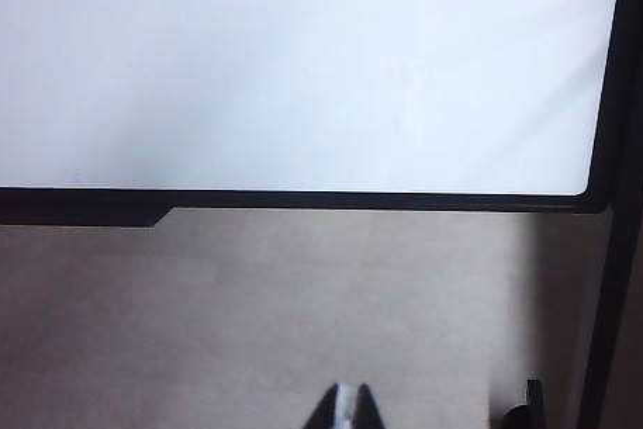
Tell me the sideways distance I'd have to cover to line up with the black stand post at (628, 217). (Unit: m) Leave out the unit. Use signs: + is right.
0.156

Please report the distance between the lens and the black stand post at (628, 217). (Unit: m) Leave out the unit.
0.450

